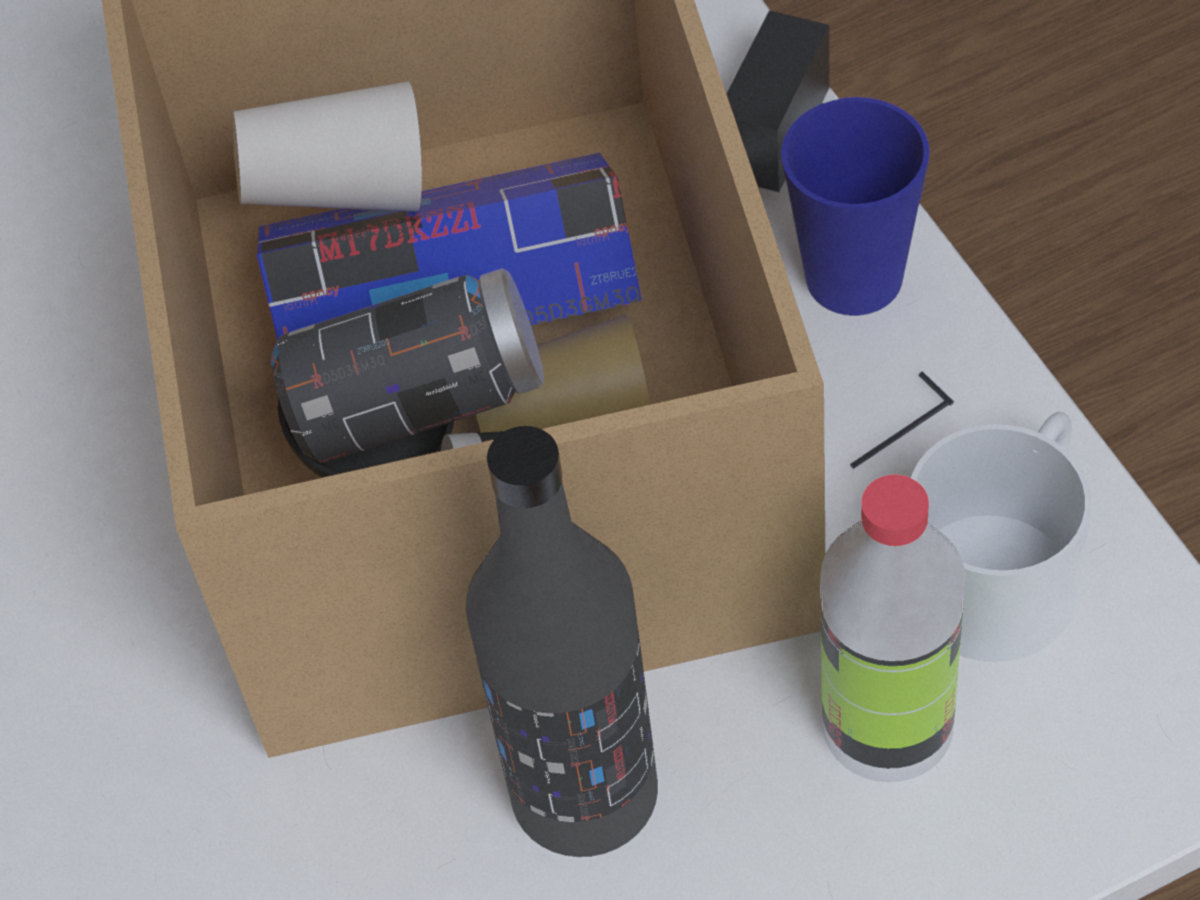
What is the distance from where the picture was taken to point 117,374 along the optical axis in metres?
1.45

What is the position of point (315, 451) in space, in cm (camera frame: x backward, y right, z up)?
(-126.0, -14.4, -0.1)

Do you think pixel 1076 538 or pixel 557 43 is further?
pixel 557 43

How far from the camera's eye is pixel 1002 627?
1.27 m

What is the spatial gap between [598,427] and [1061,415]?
0.956ft

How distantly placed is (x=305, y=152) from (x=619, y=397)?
0.699 feet

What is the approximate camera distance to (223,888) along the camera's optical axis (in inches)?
49.59

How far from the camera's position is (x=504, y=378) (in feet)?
4.10

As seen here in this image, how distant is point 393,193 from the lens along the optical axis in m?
1.35

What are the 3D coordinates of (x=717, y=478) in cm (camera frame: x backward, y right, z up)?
(-118.1, 5.6, -1.3)

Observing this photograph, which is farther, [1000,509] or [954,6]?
[954,6]

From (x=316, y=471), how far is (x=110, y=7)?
0.27 m

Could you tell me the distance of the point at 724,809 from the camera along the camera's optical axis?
1263 millimetres

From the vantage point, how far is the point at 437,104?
1500mm

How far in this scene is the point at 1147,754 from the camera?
49.67 inches

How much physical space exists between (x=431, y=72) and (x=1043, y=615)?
1.618 ft

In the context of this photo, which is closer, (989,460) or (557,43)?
(989,460)
